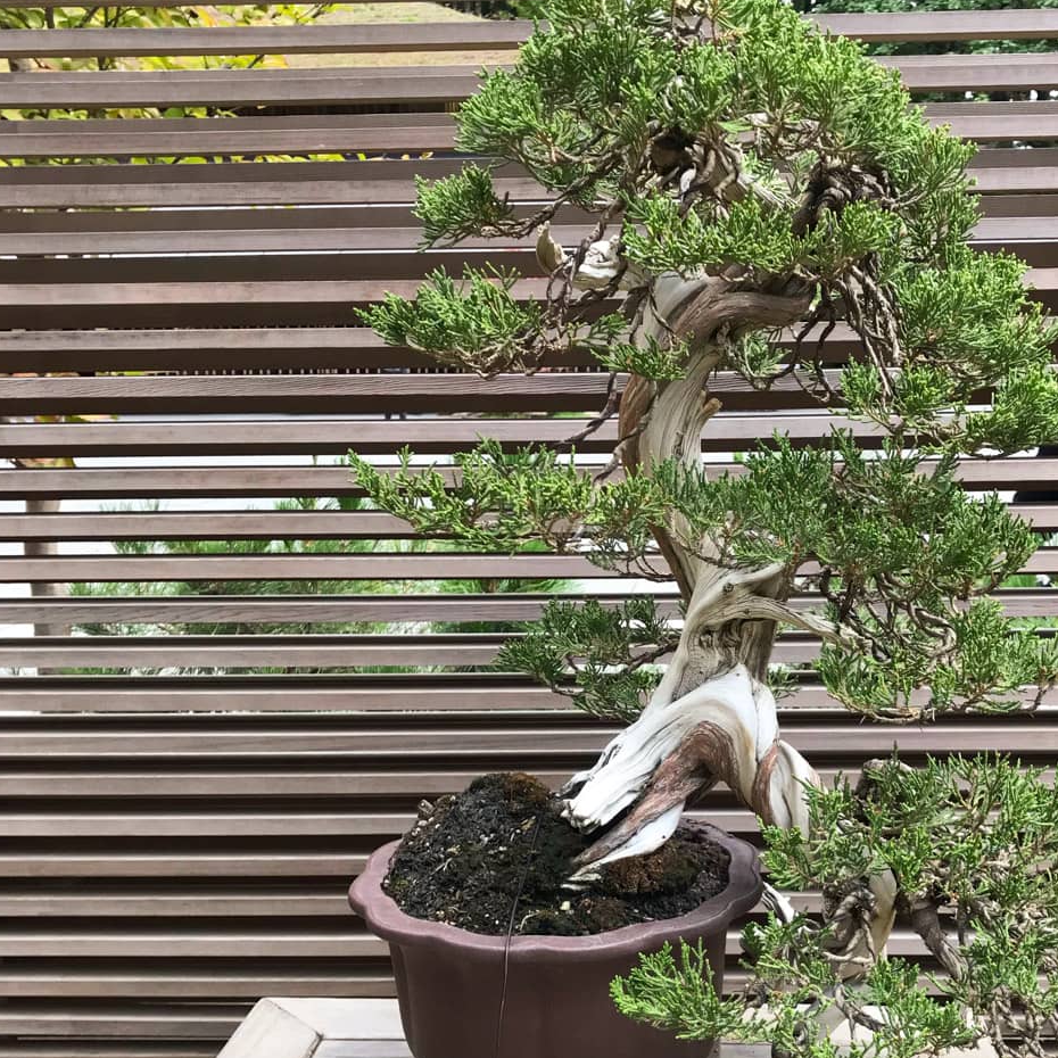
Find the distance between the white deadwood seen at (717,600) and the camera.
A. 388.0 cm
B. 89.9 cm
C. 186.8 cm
C
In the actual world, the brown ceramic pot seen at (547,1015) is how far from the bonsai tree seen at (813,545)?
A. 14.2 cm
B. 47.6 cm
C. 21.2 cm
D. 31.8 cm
B
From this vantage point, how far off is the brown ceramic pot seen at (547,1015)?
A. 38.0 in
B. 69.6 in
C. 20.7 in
B
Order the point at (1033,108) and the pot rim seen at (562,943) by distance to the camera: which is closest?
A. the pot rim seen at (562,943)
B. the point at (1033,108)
A
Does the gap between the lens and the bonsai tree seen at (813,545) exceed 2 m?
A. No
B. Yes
A
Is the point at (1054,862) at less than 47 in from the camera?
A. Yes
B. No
B
